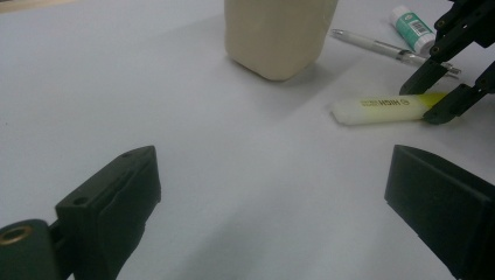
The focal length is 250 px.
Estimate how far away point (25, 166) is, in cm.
16.3
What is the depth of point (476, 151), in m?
0.205
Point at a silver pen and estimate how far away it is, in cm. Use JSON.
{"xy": [404, 55], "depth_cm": 28.8}
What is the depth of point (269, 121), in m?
0.208
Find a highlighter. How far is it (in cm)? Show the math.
Location: (367, 110)
Edge pixels: (333, 113), (432, 105)
Span in the image = √((432 − 333)² + (113 − 105)²) = 99 px
True span ≈ 8.8 cm
Depth = focal length × true span / span in the image = 250 × 8.8 / 99 = 22.2 cm
